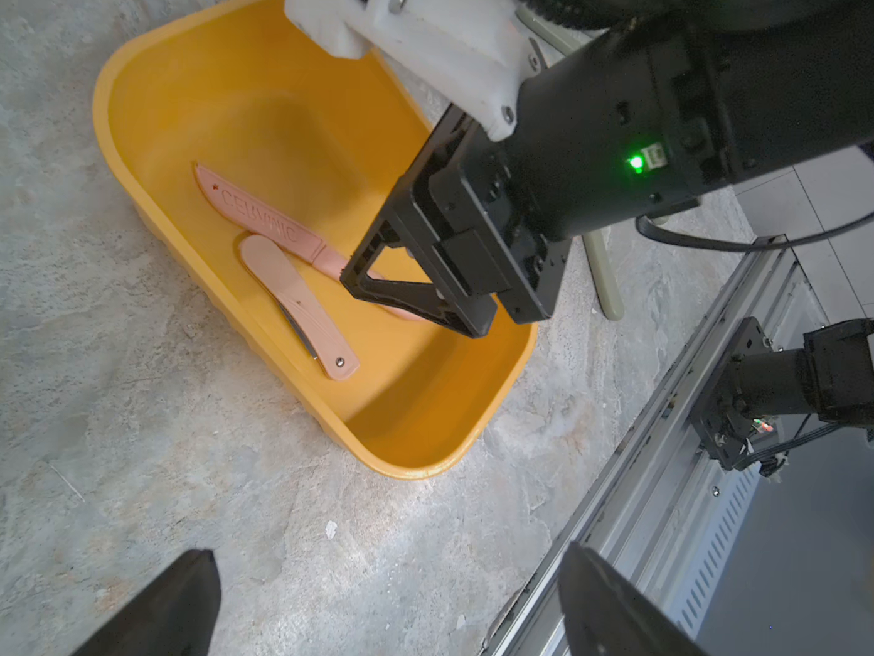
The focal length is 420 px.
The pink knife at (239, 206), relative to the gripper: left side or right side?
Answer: Left
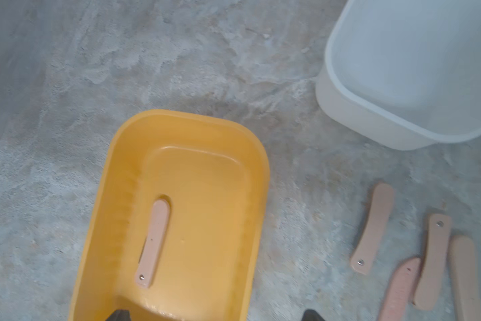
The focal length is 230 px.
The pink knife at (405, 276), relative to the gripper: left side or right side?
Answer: Right
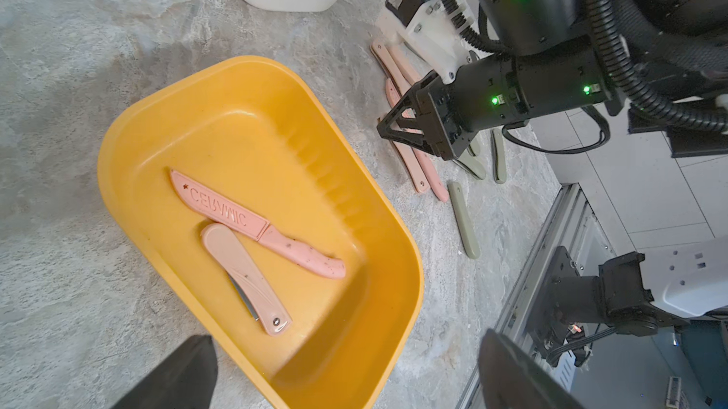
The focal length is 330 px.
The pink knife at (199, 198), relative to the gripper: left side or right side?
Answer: Left
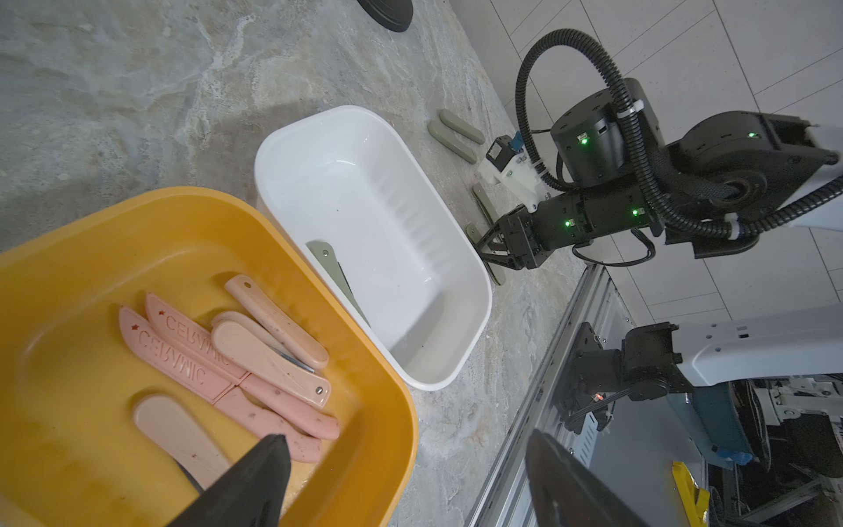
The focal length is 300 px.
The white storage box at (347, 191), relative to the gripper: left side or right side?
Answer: Left
